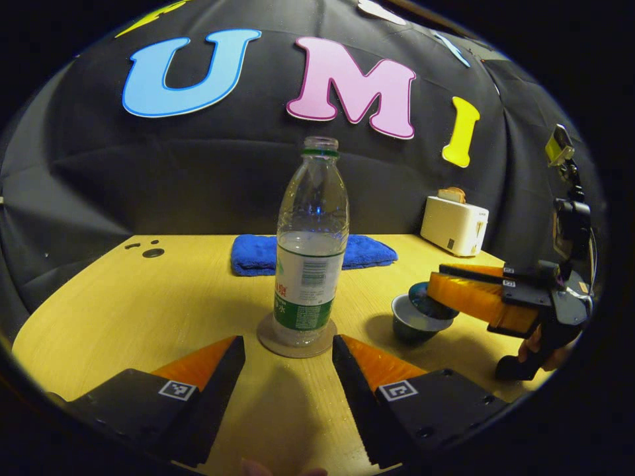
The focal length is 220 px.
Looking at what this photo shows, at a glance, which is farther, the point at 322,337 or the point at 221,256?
the point at 221,256

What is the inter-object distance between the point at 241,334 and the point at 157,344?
10.6 centimetres

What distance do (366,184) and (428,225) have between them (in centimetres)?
29.3

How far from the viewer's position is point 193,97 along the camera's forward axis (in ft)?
0.917

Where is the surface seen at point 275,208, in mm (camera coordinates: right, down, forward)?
(-97, -79, 485)

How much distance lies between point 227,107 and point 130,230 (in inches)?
16.78

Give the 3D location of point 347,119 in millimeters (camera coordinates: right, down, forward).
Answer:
(80, -304, 413)

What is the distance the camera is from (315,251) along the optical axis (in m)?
0.160

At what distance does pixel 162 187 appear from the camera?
369 mm

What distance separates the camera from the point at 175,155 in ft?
1.122

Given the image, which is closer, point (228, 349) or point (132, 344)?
point (228, 349)

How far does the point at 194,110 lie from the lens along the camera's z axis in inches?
11.77

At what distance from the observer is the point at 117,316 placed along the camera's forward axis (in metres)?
0.170

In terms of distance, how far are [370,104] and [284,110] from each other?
0.210 metres

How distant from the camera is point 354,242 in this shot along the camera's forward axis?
0.501 metres

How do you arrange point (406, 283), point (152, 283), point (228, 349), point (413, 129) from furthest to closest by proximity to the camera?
point (413, 129) → point (406, 283) → point (152, 283) → point (228, 349)

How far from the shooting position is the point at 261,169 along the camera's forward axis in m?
0.421

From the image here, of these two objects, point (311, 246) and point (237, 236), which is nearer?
point (311, 246)

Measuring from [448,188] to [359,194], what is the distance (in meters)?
0.355

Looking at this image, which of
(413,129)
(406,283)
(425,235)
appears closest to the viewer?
(406,283)

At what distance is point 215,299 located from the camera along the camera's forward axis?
269 millimetres

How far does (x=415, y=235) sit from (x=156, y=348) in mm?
754

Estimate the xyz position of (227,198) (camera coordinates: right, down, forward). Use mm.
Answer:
(-199, -102, 437)
